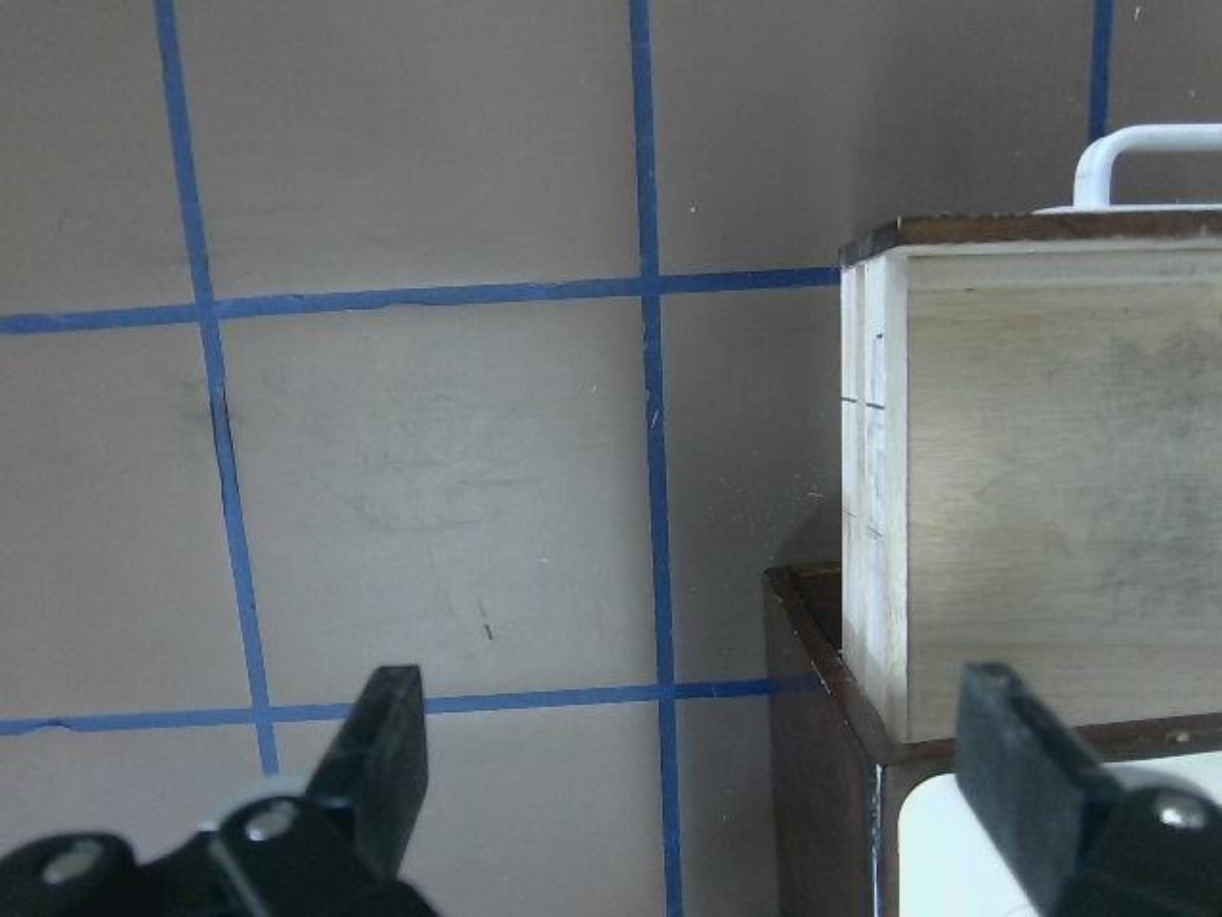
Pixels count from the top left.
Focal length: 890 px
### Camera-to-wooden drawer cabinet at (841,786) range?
About 35.8 cm.

